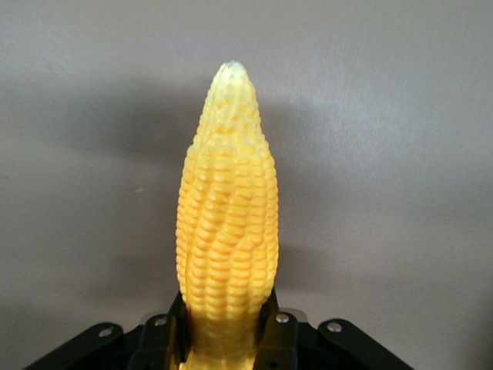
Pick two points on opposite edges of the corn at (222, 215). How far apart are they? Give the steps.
Actual size ≈ 3.8 cm
Opposite edges: (177, 215), (277, 215)
Size in pixels = 277 − 177 = 100 px
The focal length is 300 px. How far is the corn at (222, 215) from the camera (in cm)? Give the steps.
Depth = focal length × actual size ÷ size in pixels = 300 × 3.8 ÷ 100 = 11.4 cm
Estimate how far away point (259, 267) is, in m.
0.111
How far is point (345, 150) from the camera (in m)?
0.160
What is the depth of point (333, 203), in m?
0.167
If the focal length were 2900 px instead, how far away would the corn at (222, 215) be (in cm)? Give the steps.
Depth = focal length × actual size ÷ size in pixels = 2900 × 3.8 ÷ 100 = 110.2 cm
